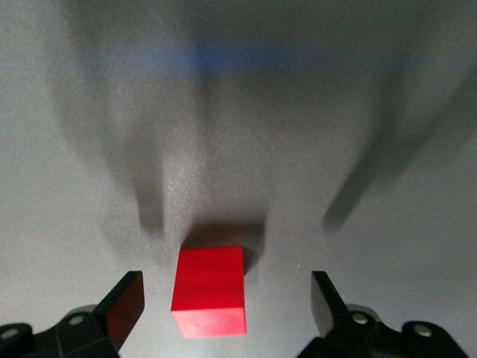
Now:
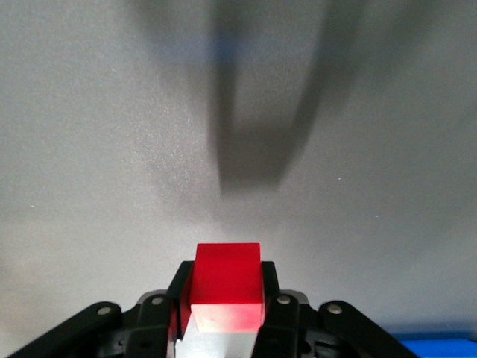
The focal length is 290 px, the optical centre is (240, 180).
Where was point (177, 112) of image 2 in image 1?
[118, 209]
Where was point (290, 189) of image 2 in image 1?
[248, 274]
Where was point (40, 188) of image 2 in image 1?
out of view
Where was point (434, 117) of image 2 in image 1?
[392, 217]
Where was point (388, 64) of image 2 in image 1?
[336, 173]
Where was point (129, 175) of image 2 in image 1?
[75, 260]
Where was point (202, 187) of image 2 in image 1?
[154, 271]
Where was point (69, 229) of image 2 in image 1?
[18, 303]
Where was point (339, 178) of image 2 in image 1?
[299, 266]
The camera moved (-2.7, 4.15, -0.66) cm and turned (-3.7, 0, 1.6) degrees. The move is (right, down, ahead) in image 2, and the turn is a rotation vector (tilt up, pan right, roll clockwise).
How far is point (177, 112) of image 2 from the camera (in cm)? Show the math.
Match in image 1: (118, 209)
Lens distortion: small
With the camera's turn undone = (118, 209) rotated by (3.7, 0, -1.6) degrees = (119, 194)
Parallax in y = 194 - 112 = 82 px
Pixels from centre = 194 - 180 = 14 px
Depth = (focal length * move down - pixels from centre * move ahead) / parallax = (290 * 4.15 - 14 * (-0.66)) / 82 = (1203.5 - (-9.24)) / 82 = 1212.74 / 82 = 14.8 cm
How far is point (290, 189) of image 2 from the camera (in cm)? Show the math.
Match in image 1: (248, 274)
Lens distortion: small
With the camera's turn undone = (248, 274) rotated by (3.7, 0, -1.6) degrees = (250, 253)
Parallax in y = 253 - 189 = 64 px
Pixels from centre = 253 - 180 = 73 px
Depth = (focal length * move down - pixels from centre * move ahead) / parallax = (290 * 4.15 - 73 * (-0.66)) / 64 = (1203.5 - (-48.18)) / 64 = 1251.68 / 64 = 19.6 cm
